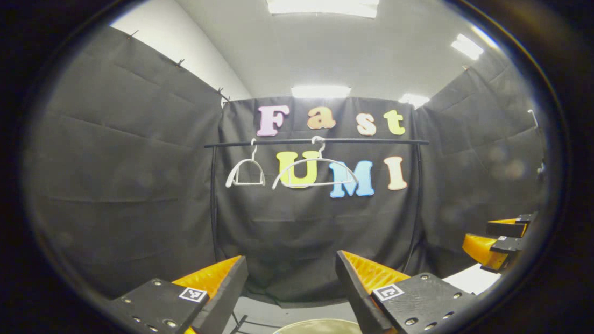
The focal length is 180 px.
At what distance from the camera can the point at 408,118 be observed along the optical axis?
1370 millimetres

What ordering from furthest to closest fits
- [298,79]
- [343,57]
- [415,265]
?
[298,79], [343,57], [415,265]

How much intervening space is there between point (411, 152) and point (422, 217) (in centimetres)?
63.6

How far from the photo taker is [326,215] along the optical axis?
1.172 m

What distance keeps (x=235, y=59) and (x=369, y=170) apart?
9.199ft

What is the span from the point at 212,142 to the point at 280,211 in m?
0.895

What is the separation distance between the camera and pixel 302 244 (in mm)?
1116

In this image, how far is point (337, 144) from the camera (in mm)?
1386

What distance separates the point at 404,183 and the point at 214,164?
1.364 metres

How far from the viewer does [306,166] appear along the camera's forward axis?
1341mm

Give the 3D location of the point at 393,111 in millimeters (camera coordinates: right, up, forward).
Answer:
(950, 623, 1419)

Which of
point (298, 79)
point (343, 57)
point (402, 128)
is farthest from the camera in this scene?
point (298, 79)

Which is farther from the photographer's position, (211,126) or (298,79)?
(298,79)

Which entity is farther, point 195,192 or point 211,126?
point 211,126

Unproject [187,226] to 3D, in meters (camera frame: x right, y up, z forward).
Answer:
(-0.754, -0.467, 0.948)

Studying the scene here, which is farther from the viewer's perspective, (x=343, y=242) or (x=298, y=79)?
(x=298, y=79)

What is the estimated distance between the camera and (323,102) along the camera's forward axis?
1.550m

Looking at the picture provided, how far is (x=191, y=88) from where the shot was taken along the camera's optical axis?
112.4cm

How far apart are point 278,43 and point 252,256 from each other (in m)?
3.011

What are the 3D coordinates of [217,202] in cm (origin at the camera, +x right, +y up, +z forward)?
(-64.3, -32.6, 125.3)

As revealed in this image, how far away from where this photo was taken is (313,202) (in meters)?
1.205

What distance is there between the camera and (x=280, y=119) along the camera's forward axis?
4.901 feet

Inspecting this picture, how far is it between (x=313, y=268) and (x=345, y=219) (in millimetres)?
490
